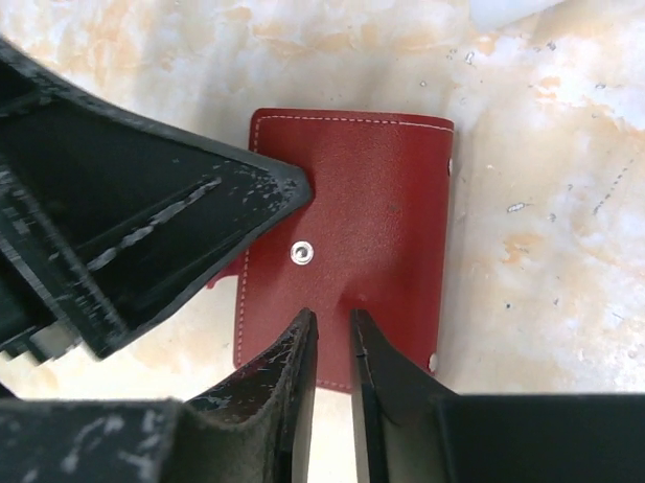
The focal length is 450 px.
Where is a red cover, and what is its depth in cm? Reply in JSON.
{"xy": [372, 157], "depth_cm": 16.0}
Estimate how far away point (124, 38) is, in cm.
22.8
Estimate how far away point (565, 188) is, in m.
0.161
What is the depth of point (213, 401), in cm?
7.5
